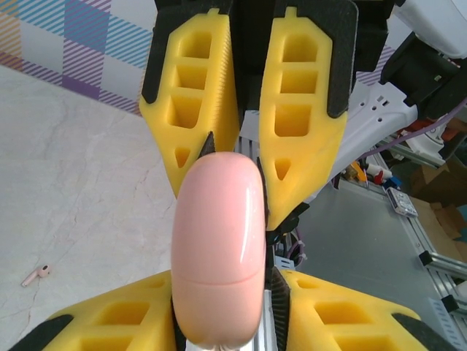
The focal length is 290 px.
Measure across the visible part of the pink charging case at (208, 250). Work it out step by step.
Real size ~ 2.1 cm
Endpoints: (171, 250), (265, 250)
Apparent size = 265 - 171 = 94 px
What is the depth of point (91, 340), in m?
0.053
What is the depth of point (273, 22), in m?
0.090
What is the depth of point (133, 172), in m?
0.531
